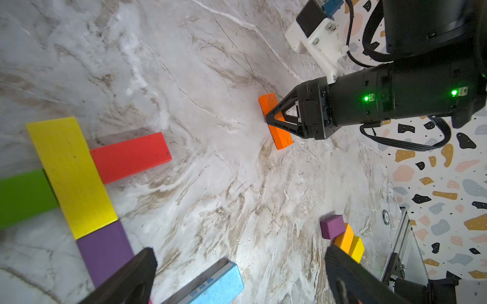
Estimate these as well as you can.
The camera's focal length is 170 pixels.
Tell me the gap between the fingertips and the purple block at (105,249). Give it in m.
0.117 meters

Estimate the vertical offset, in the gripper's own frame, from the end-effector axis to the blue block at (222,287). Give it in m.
down: 0.111 meters

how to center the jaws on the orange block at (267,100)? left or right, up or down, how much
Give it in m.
right: 0.045 meters and up: 0.040 meters

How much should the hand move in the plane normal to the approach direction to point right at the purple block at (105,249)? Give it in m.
left: 0.108 meters and down: 0.035 meters

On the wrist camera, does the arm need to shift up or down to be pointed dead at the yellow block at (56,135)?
up

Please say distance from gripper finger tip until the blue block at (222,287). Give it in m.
0.121 meters

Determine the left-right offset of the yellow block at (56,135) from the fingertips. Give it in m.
left: 0.143 meters

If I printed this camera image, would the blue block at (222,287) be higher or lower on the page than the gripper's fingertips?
lower

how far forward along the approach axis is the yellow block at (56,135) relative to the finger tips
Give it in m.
0.064 meters

